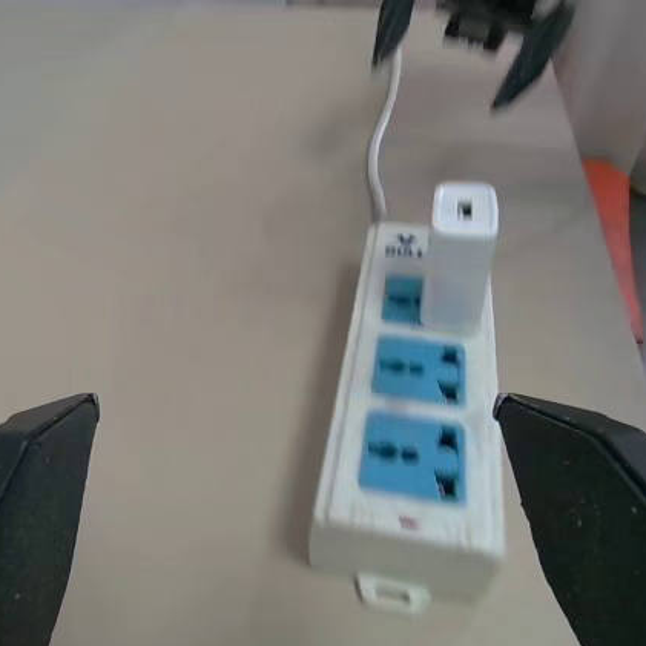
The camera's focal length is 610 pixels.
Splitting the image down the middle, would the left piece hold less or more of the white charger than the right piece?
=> less
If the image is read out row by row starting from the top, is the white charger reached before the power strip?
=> yes
